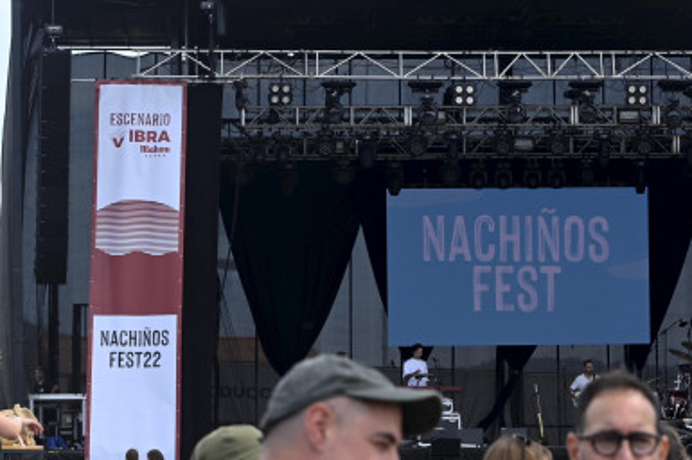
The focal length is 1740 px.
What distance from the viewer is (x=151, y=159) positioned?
17019mm

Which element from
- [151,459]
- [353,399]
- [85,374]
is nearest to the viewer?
[353,399]

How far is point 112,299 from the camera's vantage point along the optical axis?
16806 millimetres

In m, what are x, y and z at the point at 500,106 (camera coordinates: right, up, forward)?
(1.60, 1.28, 17.99)

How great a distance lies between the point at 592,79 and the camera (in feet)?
58.3

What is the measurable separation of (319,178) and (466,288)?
2.26m

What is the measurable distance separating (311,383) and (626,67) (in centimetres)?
1692

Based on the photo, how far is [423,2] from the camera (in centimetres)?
1812

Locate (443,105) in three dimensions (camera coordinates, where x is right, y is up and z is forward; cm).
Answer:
(100, 129, 1803)

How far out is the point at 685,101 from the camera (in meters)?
20.3

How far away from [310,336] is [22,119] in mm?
4883

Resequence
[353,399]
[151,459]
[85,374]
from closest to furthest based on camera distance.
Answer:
[353,399]
[151,459]
[85,374]

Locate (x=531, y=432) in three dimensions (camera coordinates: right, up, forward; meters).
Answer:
(2.12, -2.33, 19.85)

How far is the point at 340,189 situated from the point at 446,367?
2.48 meters

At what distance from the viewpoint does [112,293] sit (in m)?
16.8

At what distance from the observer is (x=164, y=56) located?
18.4 metres

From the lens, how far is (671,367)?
822 inches

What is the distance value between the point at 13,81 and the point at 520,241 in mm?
5816

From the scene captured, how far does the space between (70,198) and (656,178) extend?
265 inches

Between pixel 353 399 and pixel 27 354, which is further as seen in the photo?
pixel 27 354

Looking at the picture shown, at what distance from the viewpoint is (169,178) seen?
17025 mm

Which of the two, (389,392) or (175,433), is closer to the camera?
(389,392)

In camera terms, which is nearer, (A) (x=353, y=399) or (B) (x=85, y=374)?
(A) (x=353, y=399)
